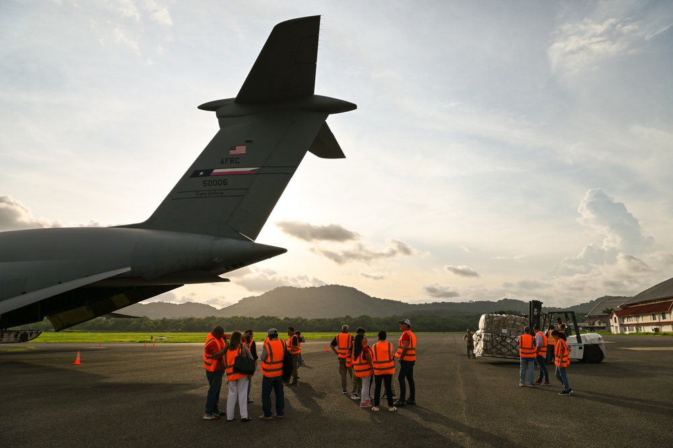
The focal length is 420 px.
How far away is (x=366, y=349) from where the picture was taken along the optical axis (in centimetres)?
880

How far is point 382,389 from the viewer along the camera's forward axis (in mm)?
10812

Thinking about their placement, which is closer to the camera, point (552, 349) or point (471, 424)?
point (471, 424)

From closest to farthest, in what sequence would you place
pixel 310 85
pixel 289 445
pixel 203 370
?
pixel 289 445 → pixel 310 85 → pixel 203 370

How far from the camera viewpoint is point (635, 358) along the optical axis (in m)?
20.0

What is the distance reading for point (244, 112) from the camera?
1152 centimetres

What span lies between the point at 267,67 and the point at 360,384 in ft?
26.0

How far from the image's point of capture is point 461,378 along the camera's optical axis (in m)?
13.2

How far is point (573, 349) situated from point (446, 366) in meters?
5.75

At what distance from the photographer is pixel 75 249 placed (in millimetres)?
11031

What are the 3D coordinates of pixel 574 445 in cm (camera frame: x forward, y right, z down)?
(588, 334, 311)

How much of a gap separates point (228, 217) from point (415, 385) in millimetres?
6976

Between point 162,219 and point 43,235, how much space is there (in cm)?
336

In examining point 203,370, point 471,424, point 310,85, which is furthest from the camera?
point 203,370

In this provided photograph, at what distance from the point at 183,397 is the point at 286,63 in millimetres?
8093

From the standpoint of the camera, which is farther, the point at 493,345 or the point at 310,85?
the point at 493,345

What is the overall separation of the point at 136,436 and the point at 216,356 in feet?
5.71

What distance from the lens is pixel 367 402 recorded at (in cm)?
867

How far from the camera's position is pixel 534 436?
6305mm

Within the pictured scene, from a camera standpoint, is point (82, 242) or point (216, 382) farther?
point (82, 242)

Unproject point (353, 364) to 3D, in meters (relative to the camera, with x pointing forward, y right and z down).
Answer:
(9.15, 0.37, 3.08)

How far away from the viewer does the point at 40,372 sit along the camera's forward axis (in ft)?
49.4

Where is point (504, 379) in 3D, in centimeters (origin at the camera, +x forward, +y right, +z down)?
(1287, 516, 479)
